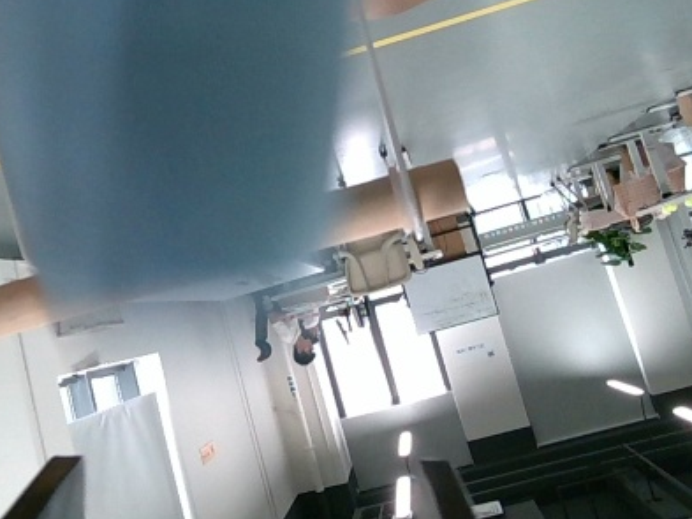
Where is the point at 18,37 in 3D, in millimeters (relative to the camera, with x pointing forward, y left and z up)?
(119, 60, 41)

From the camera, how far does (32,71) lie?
121 millimetres

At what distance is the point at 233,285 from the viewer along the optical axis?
5.76 inches

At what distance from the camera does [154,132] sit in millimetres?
128

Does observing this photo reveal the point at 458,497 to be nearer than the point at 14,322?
Yes

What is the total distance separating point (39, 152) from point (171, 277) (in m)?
0.036

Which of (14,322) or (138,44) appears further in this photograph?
(14,322)

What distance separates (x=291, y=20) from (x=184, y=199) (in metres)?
0.042

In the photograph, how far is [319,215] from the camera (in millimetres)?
149

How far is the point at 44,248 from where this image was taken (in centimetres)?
13.3

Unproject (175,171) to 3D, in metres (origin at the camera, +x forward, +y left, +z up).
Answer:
(0.132, 0.034, 0.017)

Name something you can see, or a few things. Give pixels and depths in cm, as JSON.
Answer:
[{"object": "cup", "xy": [150, 39], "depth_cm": 12.2}]

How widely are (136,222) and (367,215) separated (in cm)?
5.7

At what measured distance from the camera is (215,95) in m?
0.130

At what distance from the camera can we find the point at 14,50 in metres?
0.120

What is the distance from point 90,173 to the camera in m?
0.129

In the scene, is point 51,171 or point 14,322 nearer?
point 51,171
